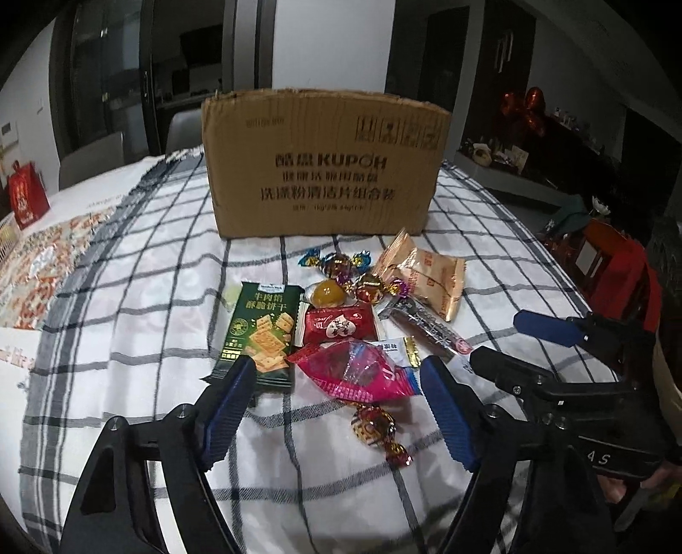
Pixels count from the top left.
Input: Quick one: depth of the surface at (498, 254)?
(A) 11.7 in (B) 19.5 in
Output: (A)
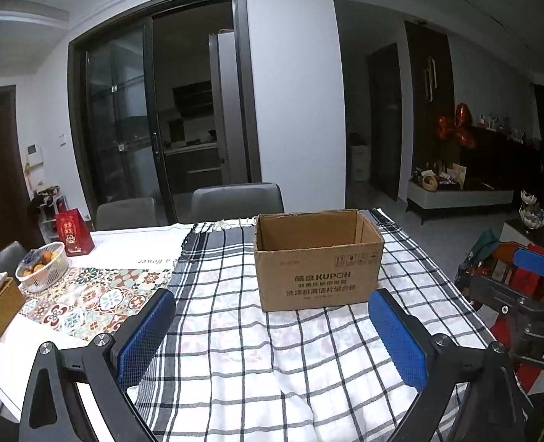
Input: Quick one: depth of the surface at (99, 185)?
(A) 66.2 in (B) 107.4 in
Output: (A)
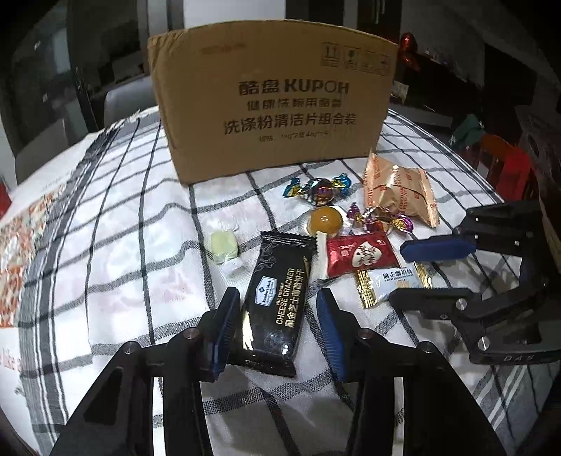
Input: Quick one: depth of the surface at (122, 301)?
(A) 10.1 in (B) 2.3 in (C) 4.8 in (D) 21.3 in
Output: (C)
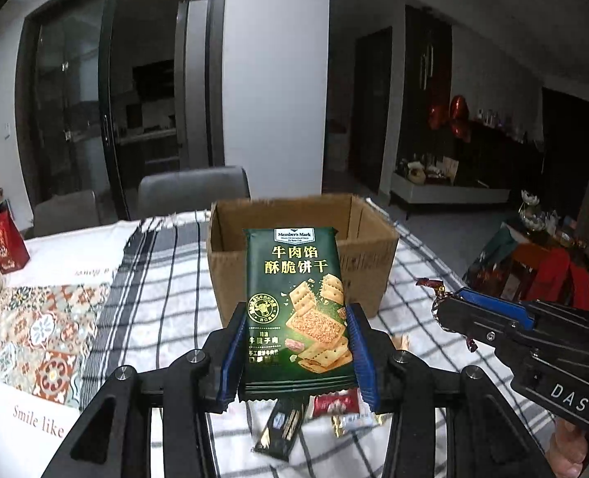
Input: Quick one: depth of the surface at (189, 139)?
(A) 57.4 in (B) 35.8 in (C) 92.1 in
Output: (A)
